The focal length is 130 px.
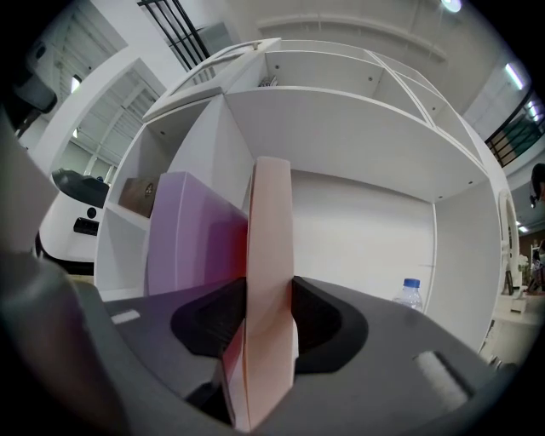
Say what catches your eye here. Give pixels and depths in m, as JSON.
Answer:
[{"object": "standing flat purple book", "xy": [192, 246], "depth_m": 0.122}, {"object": "flat pink book", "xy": [271, 255], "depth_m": 0.101}]

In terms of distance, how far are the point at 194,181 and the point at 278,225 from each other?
0.104 metres

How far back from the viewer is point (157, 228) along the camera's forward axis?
103 mm

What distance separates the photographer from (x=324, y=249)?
345 millimetres

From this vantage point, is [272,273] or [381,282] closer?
[272,273]

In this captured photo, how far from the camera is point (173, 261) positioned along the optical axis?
9.7 cm

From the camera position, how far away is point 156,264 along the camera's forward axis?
95 millimetres

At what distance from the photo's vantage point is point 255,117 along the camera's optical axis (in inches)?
8.77

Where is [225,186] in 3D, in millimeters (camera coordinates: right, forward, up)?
(-100, 263, 63)

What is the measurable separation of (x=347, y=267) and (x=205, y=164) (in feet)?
1.380

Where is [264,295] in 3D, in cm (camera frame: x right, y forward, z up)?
(-0.6, 9.3, -6.4)

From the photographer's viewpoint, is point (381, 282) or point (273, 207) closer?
point (273, 207)

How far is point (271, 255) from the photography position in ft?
0.330

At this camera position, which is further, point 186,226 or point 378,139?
point 378,139

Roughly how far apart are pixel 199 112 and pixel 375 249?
0.568 metres

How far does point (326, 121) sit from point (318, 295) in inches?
10.58

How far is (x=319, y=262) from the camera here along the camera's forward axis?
0.339 meters

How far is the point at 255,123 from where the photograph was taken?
241mm
